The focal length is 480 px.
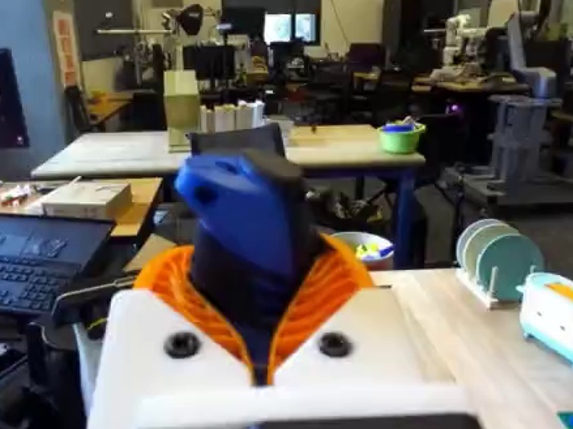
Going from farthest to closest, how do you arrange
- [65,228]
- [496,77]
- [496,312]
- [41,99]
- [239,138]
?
[496,77]
[41,99]
[239,138]
[65,228]
[496,312]

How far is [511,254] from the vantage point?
2.826ft

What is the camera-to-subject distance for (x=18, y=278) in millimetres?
914

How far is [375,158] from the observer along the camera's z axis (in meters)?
2.298

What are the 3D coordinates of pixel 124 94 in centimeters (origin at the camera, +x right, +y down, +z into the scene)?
(-154.5, -114.9, 444.4)

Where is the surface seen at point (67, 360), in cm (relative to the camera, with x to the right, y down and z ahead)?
(-13.9, 9.3, 29.5)

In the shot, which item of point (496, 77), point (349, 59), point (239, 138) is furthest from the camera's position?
point (349, 59)

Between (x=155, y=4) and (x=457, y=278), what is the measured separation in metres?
5.048

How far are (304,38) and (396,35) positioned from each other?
108.7 centimetres

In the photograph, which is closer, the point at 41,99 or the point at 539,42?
the point at 41,99

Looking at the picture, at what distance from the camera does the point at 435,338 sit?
0.778 metres

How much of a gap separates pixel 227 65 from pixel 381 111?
156.8 centimetres

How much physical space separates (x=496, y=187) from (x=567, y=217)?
0.530 meters

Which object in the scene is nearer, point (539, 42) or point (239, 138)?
point (239, 138)

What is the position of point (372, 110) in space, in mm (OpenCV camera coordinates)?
(854, -1047, 4834)

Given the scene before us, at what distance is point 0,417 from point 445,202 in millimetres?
3816

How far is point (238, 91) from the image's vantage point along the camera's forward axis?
4.319 m

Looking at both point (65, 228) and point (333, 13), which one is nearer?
point (65, 228)

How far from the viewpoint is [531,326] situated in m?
0.777

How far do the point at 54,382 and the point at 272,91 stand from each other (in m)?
4.327

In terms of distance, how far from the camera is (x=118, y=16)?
4.669 metres

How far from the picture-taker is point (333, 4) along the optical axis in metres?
5.646

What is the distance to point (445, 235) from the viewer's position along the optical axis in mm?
3254
